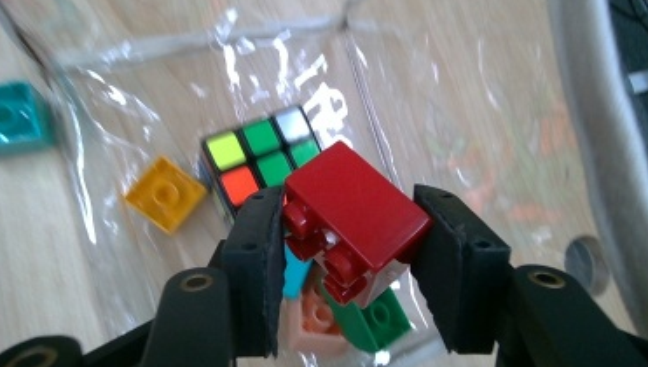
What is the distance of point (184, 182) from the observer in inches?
8.21

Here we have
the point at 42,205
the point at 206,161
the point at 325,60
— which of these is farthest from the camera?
the point at 325,60

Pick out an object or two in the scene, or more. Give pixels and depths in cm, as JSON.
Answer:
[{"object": "dark red brick", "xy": [350, 219], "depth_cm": 7.7}]

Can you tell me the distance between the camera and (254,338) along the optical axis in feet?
0.228

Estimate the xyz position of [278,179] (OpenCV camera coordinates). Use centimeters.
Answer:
(-2.2, -0.2, 18.8)

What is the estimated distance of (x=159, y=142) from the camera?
22.9cm

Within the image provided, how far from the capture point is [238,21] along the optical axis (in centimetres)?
25.9

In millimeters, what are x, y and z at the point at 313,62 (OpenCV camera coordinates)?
(-8, -86, 271)

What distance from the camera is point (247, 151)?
185 millimetres

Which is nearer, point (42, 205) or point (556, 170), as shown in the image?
point (42, 205)

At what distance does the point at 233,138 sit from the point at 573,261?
0.290m

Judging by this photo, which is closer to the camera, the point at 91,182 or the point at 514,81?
the point at 91,182

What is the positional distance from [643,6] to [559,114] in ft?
5.324

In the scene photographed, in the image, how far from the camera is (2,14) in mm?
216

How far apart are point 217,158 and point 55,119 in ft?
0.364

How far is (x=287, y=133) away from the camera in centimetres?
19.3

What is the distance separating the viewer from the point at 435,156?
288 millimetres

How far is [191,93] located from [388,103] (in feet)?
0.455
